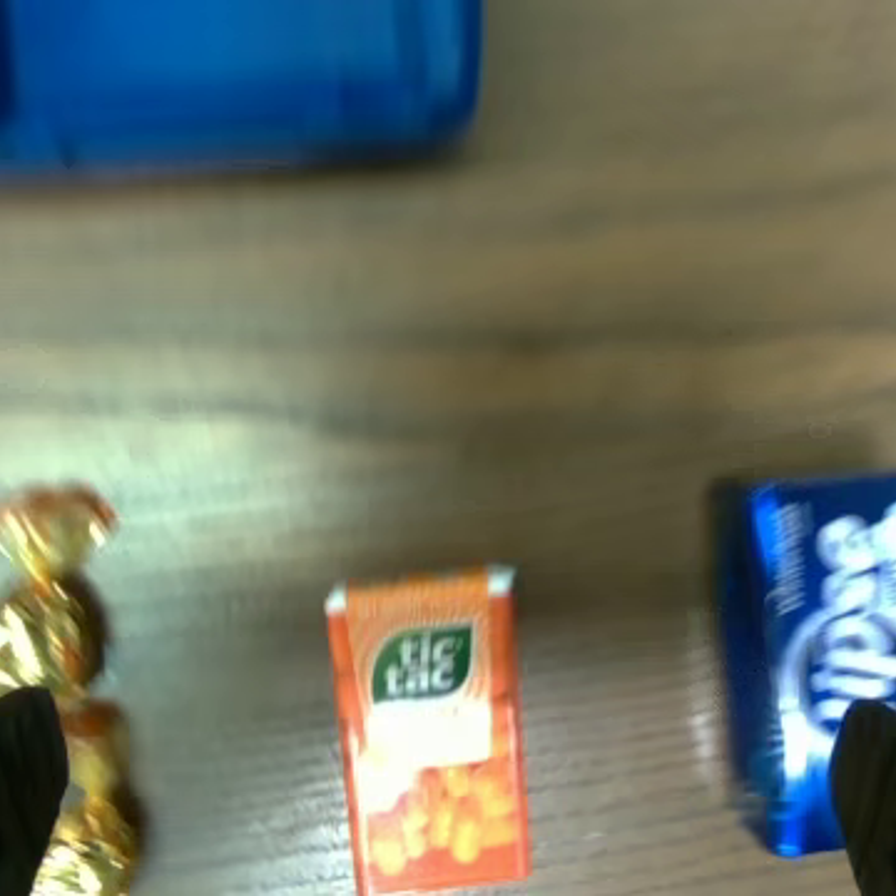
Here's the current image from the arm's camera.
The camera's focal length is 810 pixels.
Which edge of the photo, left or right, is the blue packet located at (827, 608) farther from?
Left.
Which side of the blue packet located at (827, 608) do I nudge, left or right, so it ends up closer to the middle of the image?
Right.
